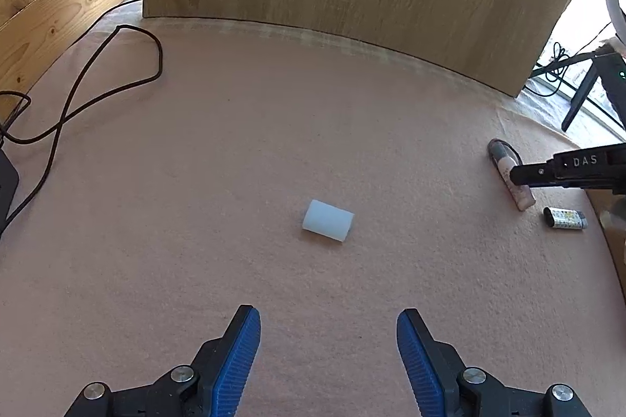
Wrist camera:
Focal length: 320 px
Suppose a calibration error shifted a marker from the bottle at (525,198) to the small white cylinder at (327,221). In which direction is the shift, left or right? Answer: left
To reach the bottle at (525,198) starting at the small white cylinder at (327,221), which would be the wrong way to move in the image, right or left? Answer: left
